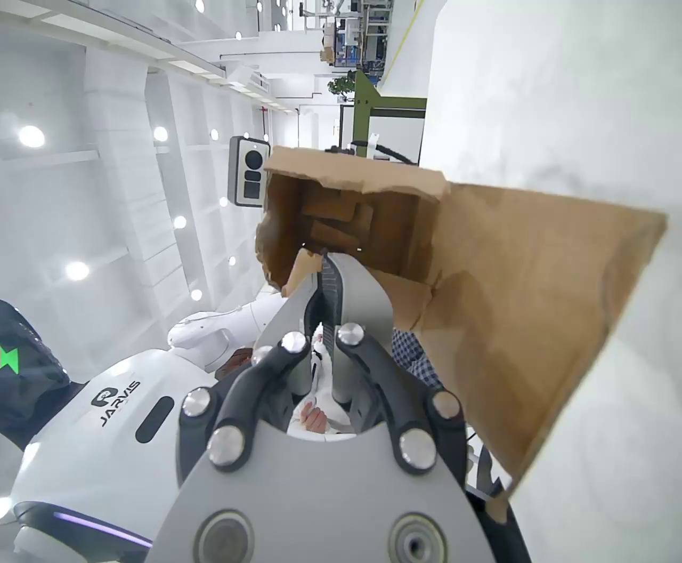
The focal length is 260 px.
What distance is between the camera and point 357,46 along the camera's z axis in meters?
4.322

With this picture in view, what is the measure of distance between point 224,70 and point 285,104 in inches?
72.62

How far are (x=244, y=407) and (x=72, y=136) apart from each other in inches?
211.84

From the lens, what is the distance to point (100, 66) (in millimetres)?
3234

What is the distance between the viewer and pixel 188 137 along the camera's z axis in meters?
4.619

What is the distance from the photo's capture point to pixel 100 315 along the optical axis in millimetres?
3719

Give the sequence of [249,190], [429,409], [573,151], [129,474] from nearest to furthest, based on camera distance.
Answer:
[429,409], [573,151], [249,190], [129,474]

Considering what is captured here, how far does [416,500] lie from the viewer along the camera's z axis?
48 mm

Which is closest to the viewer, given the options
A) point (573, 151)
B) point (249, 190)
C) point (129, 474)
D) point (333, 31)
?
point (573, 151)

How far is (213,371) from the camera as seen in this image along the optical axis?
0.579 meters

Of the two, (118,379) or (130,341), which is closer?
(118,379)

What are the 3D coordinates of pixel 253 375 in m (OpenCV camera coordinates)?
(-0.024, 0.031, 0.073)

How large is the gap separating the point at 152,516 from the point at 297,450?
40.8 cm

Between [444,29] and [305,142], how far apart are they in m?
6.869

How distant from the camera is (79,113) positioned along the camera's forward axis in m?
3.389

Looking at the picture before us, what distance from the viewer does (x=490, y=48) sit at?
29.2 cm

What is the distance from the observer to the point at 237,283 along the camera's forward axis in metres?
6.283

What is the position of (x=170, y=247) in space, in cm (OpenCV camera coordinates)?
(-298.1, -39.7, 453.7)

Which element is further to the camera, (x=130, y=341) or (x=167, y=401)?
(x=130, y=341)

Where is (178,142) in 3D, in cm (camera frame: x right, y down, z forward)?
(-273.5, -220.8, 432.2)

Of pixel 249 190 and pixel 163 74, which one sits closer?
pixel 249 190

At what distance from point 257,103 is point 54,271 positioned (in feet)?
18.301

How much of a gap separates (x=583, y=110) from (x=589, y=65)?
31 millimetres
